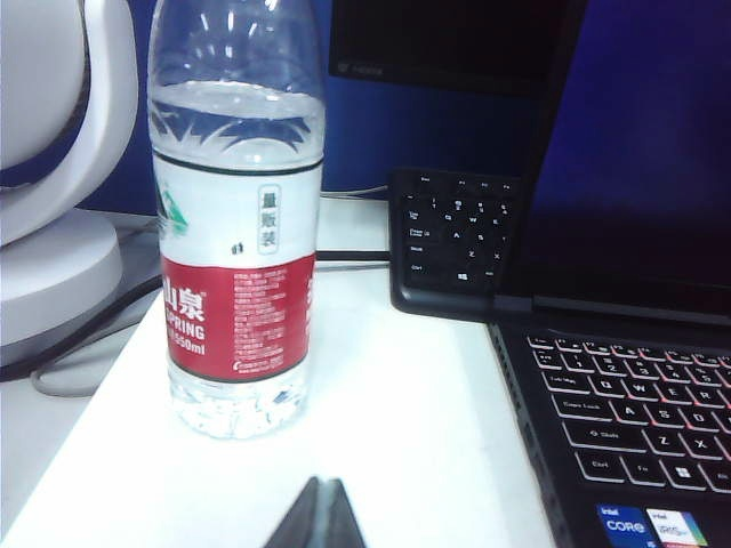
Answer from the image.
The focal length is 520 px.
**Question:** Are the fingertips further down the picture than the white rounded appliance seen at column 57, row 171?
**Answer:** yes

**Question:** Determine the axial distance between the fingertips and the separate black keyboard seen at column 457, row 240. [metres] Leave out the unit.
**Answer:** 0.286

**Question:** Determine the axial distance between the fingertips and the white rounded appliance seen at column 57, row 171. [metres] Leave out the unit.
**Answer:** 0.270

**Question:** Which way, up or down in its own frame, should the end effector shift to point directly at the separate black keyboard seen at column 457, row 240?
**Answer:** down

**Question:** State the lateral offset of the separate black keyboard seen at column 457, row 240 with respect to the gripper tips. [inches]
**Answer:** right 2.7

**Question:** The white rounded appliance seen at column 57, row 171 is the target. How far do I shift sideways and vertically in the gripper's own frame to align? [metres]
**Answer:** left 0.204, down 0.028

